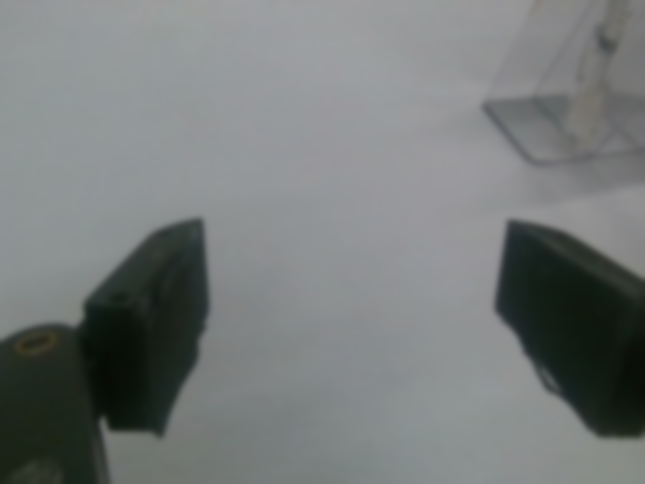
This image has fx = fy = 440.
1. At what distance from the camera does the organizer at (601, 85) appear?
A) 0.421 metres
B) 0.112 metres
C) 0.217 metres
C
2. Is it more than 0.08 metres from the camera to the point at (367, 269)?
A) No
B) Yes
B
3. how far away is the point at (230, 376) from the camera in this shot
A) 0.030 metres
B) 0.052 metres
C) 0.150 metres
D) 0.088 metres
C
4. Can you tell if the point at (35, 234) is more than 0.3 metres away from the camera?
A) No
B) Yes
A
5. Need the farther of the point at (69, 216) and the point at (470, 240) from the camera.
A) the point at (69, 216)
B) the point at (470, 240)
B
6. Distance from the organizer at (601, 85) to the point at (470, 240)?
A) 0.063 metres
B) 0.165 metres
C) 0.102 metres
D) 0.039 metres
C
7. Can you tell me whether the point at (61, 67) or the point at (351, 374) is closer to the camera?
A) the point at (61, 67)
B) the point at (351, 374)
B
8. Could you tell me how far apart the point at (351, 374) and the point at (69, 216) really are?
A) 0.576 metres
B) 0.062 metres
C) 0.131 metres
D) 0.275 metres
C
